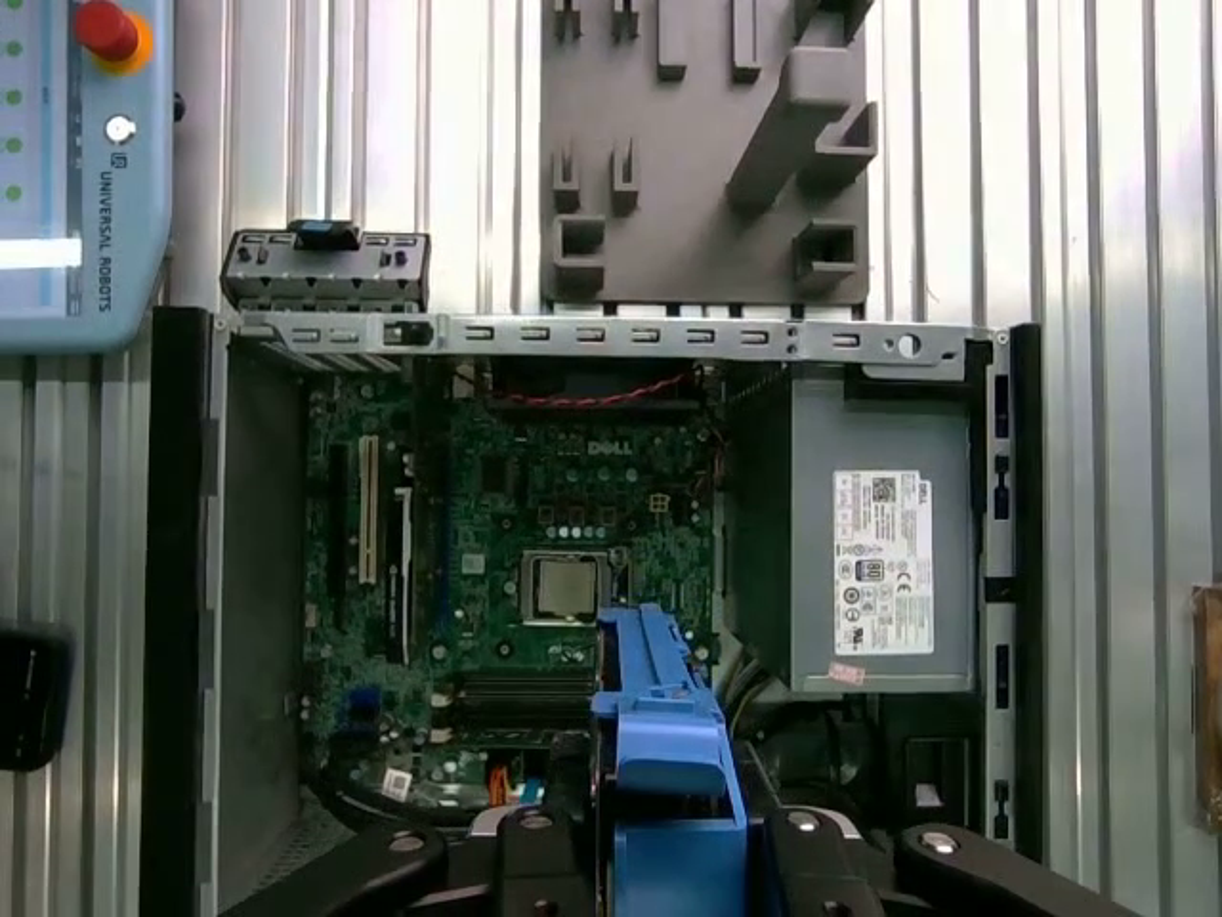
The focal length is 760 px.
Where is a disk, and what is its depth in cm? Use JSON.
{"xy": [659, 755], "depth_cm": 11.9}
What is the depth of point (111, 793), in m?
0.45
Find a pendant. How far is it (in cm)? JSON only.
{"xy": [77, 172], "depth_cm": 42.5}
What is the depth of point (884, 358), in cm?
30.6
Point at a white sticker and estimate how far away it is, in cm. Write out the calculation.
Pixel: (879, 554)
Edge pixels: (883, 470), (883, 654)
Apparent span = 654 - 470 = 184 px
Actual span ≈ 7.7 cm
Distance from the camera = focal length × actual span / apparent span = 760 × 7.7 / 184 = 31.8 cm
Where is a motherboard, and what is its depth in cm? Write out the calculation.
Pixel: (556, 554)
Edge pixels: (303, 588), (712, 593)
Apparent span = √((712 - 303)² + (593 - 588)²) = 409 px
Actual span ≈ 24.3 cm
Distance from the camera = focal length × actual span / apparent span = 760 × 24.3 / 409 = 45.2 cm
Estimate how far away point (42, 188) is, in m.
0.43
